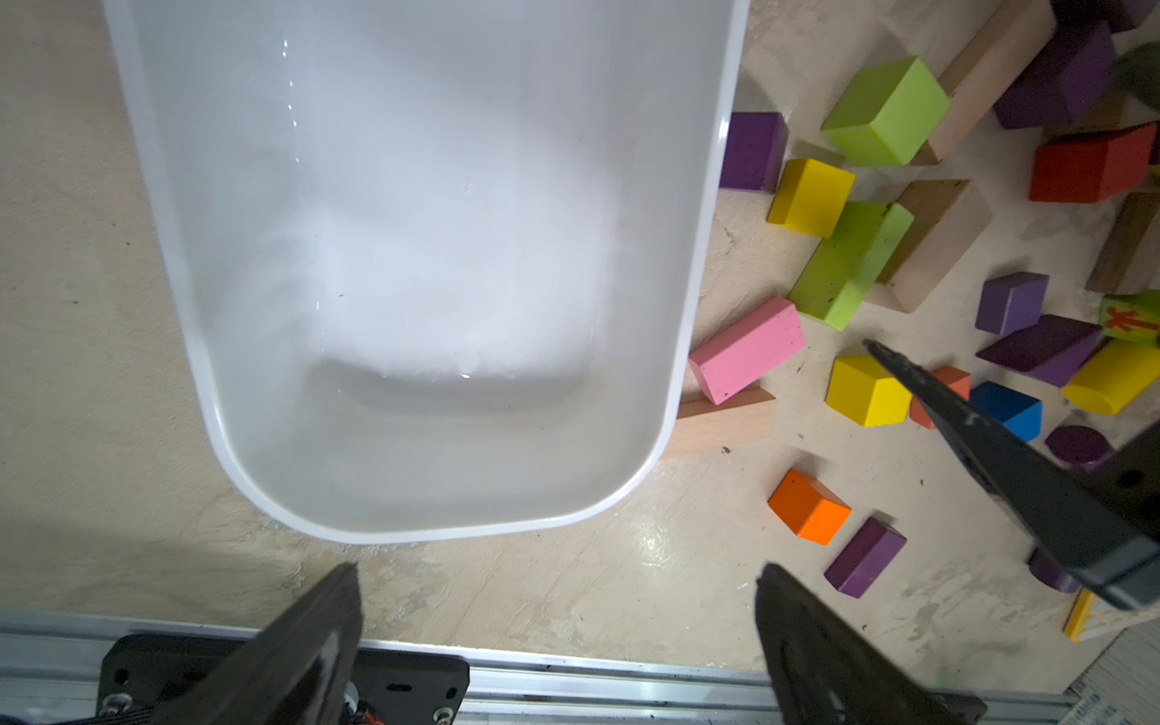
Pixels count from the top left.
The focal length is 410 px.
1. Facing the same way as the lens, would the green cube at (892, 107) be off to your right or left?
right
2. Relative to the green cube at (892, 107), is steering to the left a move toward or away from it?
away from
